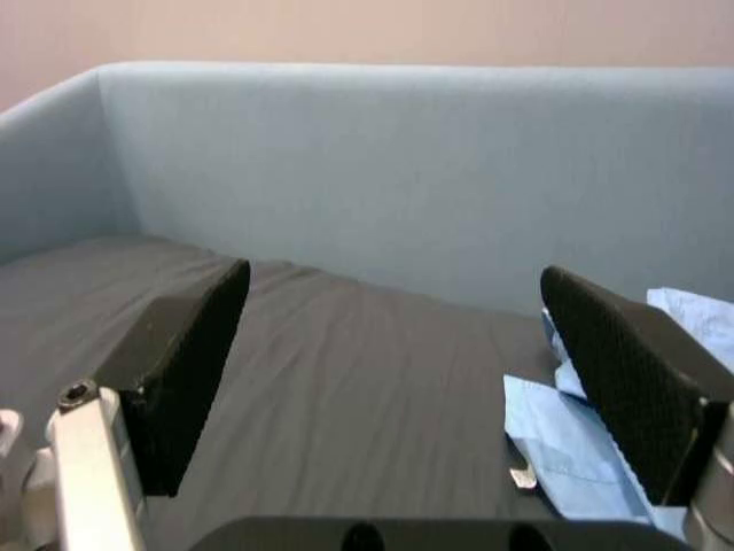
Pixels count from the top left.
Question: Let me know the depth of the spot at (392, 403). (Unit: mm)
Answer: 454 millimeters

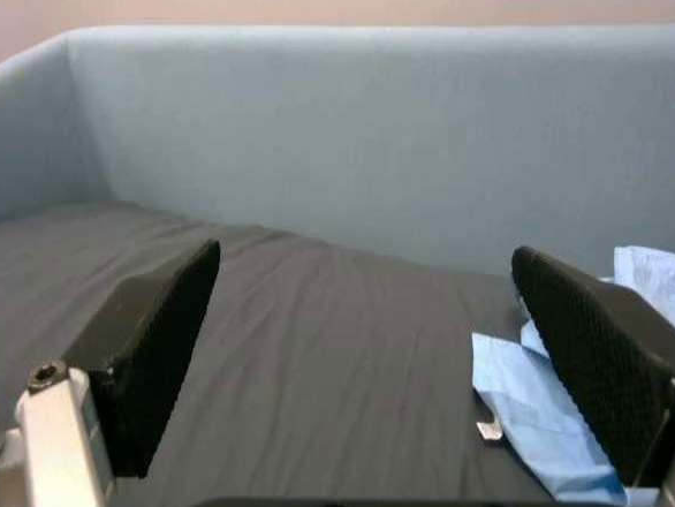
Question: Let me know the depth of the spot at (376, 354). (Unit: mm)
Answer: 471 millimeters

